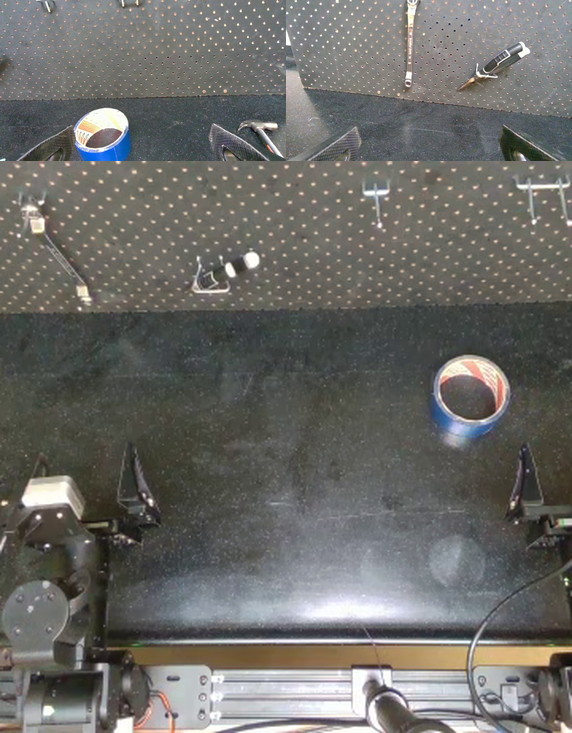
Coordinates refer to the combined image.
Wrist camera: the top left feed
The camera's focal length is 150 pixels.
What's the range from the camera to the hammer at 261,133? Use centimetres. Just the number.
Answer: 25.4
What's the range from the camera to the blue tape roll at 102,134? Use centimetres. Just the number.
Answer: 28.4
how much up/down does the arm need to go, in the end effector's frame, to face the blue tape roll at 102,134 straight on
Use centimetres.
Answer: 15.1 down
Exercise: find the lateral displacement from the fingertips to the hammer at 261,133. Use centimetres.
Answer: 20.6 right
Sideways move to line up with the blue tape roll at 102,134, please. Use centimetres.
Answer: 8.0 left
